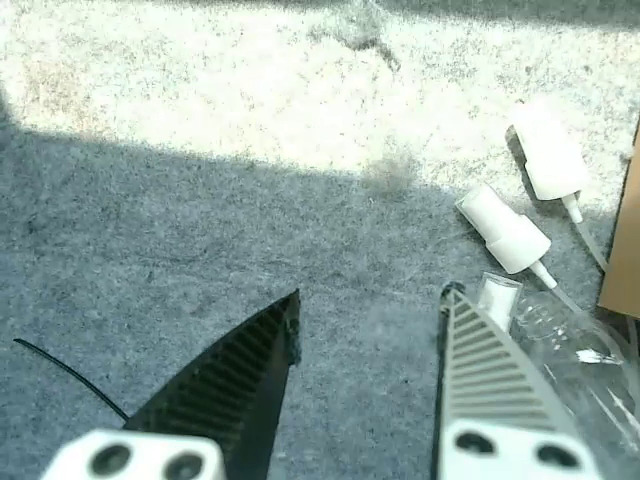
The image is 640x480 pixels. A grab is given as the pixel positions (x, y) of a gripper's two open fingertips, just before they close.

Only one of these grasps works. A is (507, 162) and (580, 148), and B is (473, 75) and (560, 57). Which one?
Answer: A

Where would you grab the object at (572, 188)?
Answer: [[496, 166], [588, 141]]

